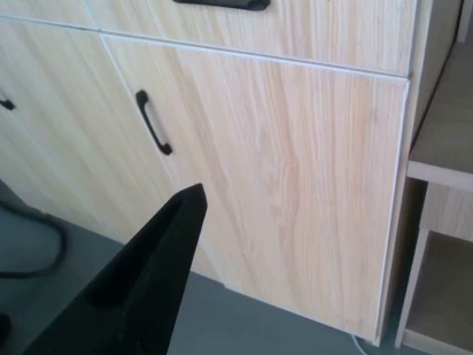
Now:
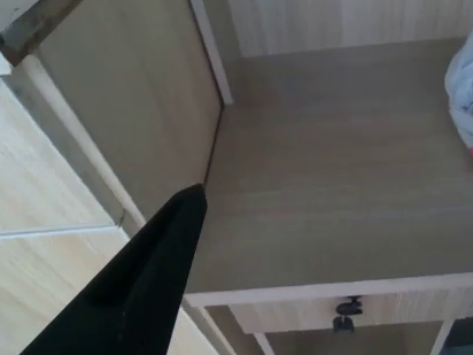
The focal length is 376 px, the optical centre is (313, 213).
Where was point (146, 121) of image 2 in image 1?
[443, 13]
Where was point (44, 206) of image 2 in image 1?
[370, 47]
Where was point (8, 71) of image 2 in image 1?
out of view
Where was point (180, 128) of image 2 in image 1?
[444, 36]
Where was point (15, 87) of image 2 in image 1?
out of view
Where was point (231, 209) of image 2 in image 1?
[454, 117]
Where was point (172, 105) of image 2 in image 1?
[449, 14]
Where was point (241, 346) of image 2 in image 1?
[398, 246]
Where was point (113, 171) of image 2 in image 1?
[429, 34]
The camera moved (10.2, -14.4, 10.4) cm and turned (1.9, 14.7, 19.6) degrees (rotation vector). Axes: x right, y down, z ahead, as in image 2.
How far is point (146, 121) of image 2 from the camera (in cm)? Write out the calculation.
Match in image 1: (443, 13)
Lens distortion: small
Without the rotation = (443, 13) rotated by (-1.9, -14.7, -19.6) degrees = (275, 20)
Disparity in x = 275 - 146 = 129 px
Pixels from centre = 275 - 313 = -38 px
Depth = (focal length * move right - pixels from centre * move ahead) / disparity = (376 * 10.2 - (-38) * 10.4) / 129 = (3835.2 - (-395.2)) / 129 = 4230.4 / 129 = 32.8 cm
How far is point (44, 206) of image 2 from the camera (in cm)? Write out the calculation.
Match in image 1: (370, 47)
Lens distortion: small
Without the rotation = (370, 47) rotated by (-1.9, -14.7, -19.6) degrees = (218, 66)
Disparity in x = 218 - 44 = 174 px
Pixels from centre = 218 - 313 = -95 px
Depth = (focal length * move right - pixels from centre * move ahead) / disparity = (376 * 10.2 - (-95) * 10.4) / 174 = (3835.2 - (-988)) / 174 = 4823.2 / 174 = 27.7 cm
